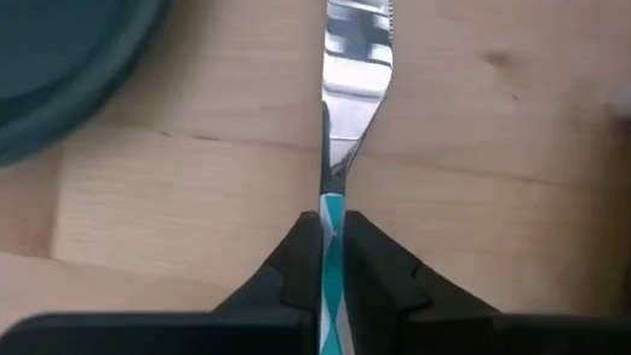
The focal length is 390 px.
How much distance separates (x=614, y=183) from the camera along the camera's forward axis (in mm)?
126

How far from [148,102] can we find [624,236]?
0.155 metres

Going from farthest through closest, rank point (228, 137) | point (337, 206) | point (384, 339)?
point (228, 137) → point (337, 206) → point (384, 339)

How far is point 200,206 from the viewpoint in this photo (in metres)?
0.122

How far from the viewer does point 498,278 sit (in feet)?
0.412

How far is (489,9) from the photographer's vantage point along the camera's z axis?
123 millimetres

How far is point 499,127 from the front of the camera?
0.124 m

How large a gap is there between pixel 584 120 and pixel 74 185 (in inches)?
6.34

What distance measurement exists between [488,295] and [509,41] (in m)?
0.079

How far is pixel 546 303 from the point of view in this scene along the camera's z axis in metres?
0.126

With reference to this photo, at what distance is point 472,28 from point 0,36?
0.139m

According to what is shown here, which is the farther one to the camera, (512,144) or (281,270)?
(512,144)

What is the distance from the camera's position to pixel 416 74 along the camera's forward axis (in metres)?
0.119

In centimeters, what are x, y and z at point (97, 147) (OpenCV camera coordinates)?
(-6.9, -1.0, 12.1)

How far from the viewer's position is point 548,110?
12.4 cm

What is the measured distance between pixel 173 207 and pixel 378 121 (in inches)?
2.69

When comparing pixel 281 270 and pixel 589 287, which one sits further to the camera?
pixel 589 287

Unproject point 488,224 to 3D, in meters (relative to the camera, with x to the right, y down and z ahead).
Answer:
(0.054, 0.015, 0.126)

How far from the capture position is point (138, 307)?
0.402 ft

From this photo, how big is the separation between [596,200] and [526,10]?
63 millimetres

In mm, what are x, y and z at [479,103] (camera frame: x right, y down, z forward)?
(50, -23, 123)

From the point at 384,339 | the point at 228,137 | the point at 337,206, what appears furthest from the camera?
the point at 228,137

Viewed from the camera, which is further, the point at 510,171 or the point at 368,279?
the point at 510,171
